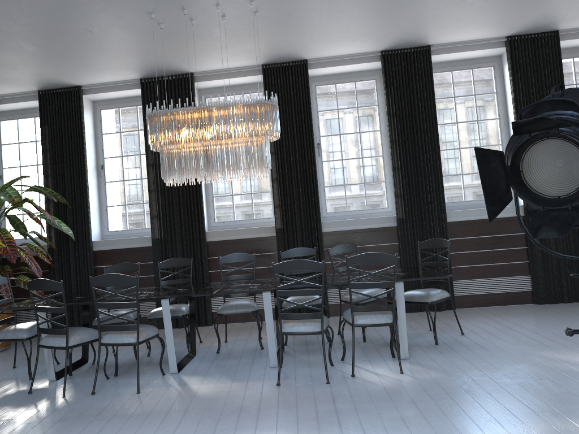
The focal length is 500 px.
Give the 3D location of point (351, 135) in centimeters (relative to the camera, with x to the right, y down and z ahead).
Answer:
(85, -83, 678)

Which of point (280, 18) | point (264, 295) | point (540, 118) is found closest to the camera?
point (540, 118)

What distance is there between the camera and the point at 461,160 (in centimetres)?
662

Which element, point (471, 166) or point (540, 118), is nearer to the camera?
point (540, 118)

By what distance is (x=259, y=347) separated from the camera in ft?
16.8

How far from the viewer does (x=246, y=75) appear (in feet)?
21.7

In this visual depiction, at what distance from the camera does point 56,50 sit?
5417mm

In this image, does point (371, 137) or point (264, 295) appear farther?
point (371, 137)

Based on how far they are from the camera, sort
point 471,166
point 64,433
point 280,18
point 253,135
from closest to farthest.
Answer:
point 64,433 → point 253,135 → point 280,18 → point 471,166

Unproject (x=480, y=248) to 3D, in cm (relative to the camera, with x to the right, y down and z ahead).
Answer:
(236, 64, 620)

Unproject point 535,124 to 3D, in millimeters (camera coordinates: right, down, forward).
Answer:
(611, -180, 1246)

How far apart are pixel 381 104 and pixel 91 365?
15.3ft

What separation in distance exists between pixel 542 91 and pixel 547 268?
7.05 feet

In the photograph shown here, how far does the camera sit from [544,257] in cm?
606

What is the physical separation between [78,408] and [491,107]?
5821 millimetres

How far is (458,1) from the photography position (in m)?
5.04

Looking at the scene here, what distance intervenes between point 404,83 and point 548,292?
309cm

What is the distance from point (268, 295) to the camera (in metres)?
4.25

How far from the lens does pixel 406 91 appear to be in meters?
6.32

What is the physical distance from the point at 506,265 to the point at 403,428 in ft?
12.7

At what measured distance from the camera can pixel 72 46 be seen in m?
5.36

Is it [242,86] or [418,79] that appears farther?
[242,86]

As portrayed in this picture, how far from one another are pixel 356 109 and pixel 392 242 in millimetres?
1863
